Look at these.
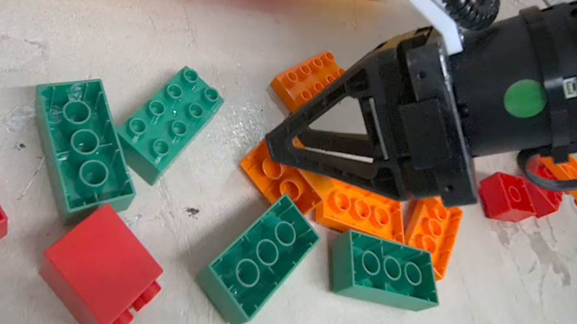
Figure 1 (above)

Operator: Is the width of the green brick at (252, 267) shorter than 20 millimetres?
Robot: no
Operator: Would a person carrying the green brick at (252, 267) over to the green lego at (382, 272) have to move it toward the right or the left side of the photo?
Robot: right
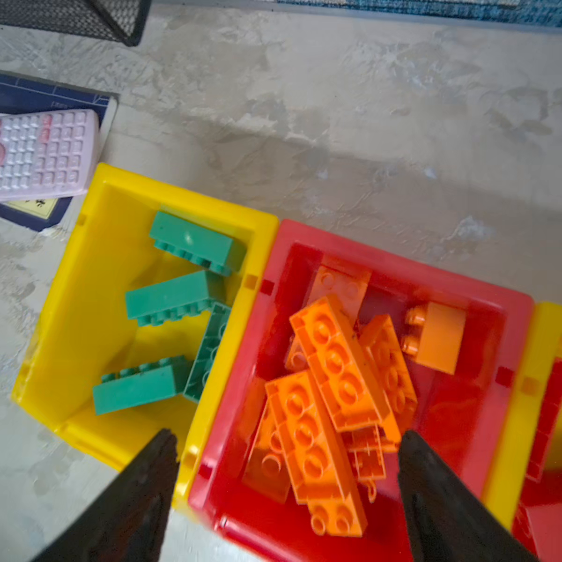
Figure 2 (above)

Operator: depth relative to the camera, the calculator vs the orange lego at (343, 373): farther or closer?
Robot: farther
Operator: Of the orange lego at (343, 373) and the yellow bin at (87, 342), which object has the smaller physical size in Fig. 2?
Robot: the orange lego
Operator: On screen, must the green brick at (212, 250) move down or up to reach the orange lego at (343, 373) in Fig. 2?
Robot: down
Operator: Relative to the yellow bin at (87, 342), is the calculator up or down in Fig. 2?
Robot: up
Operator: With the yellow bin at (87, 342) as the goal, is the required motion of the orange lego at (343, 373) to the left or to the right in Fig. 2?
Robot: left
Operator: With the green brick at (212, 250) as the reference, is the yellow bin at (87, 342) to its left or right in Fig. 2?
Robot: left
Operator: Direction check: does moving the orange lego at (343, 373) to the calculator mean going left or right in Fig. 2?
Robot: left
